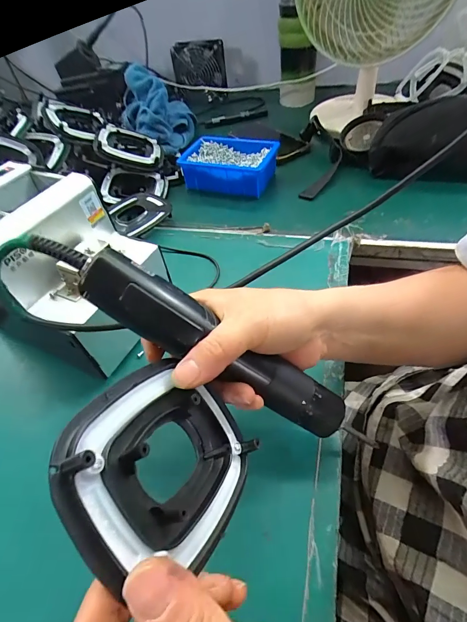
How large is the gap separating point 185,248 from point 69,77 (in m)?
0.65

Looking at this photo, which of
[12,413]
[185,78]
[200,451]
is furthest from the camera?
[185,78]

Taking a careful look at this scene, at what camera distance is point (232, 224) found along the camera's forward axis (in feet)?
1.60

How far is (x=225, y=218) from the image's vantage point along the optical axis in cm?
50.3

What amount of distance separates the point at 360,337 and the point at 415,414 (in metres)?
0.18

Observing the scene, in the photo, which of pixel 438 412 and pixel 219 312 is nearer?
pixel 219 312

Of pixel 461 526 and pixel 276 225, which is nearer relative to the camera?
pixel 461 526

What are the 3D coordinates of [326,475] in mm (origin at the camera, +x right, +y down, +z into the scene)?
(72, 127, 257)

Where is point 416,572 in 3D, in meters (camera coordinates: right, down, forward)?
(0.158, 0.226, 0.287)

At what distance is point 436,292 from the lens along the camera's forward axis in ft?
0.93

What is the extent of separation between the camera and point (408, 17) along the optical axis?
49.1cm

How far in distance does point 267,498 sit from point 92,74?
91.4cm

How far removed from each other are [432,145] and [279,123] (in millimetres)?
394

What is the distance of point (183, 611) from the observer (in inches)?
4.52

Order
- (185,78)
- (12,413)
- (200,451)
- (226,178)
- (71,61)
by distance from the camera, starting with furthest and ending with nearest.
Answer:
(185,78) > (71,61) > (226,178) > (12,413) > (200,451)

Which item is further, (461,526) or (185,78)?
(185,78)

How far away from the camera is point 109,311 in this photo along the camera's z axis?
0.668 feet

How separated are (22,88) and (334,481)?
1.27 meters

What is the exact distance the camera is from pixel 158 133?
24.87 inches

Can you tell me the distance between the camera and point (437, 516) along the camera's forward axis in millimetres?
308

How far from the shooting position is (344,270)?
1.317ft

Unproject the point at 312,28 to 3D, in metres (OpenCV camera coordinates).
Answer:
(0.124, -0.443, 0.521)

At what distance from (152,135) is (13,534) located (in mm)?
630
